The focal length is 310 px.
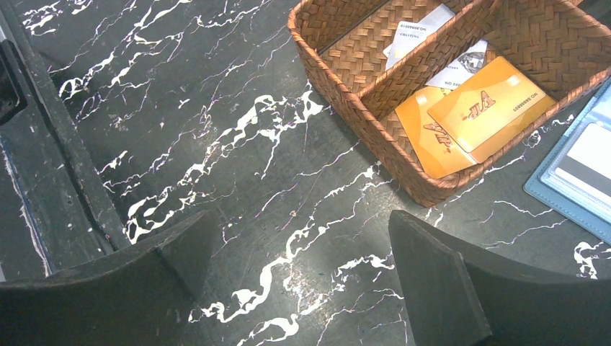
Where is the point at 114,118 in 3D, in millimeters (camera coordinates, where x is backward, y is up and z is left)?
(-373, 69, 231)

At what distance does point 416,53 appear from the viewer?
22.5 centimetres

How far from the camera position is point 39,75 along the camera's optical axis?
0.41 m

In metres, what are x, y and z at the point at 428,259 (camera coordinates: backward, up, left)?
(-0.102, -0.027, -0.040)

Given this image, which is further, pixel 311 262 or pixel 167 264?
pixel 311 262

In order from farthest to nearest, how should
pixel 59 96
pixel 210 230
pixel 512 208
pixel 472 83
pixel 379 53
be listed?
1. pixel 59 96
2. pixel 379 53
3. pixel 472 83
4. pixel 512 208
5. pixel 210 230

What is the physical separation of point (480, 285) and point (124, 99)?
0.42 meters

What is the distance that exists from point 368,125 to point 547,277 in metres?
0.18

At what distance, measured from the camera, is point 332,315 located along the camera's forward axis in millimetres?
275

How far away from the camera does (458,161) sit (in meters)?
0.27

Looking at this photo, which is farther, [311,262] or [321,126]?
[321,126]

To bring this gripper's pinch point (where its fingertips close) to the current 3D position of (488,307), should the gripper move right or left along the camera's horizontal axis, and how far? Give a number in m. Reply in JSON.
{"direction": "right", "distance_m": 0.042}

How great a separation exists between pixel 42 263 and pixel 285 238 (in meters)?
0.29

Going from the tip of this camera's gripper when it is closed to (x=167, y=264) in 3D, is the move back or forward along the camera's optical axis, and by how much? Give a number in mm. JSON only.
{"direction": "back", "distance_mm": 53}

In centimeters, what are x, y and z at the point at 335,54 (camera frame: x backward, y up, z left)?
(-32.0, 12.5, -3.0)

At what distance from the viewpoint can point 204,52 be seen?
0.36m

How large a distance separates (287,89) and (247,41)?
8.1 cm

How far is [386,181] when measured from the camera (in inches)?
11.38

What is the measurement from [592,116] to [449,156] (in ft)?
0.39

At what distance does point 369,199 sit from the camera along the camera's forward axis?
28.9 cm

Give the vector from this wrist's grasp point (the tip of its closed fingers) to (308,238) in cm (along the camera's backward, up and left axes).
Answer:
(-14.5, -4.0, -0.4)

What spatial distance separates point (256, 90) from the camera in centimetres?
33.8

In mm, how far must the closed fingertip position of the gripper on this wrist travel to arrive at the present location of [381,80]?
129

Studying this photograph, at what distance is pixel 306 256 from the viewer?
0.29 metres

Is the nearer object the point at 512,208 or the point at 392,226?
the point at 392,226

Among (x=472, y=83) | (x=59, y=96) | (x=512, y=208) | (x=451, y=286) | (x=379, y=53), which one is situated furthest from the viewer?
(x=59, y=96)

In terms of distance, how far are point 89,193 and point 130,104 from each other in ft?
0.38
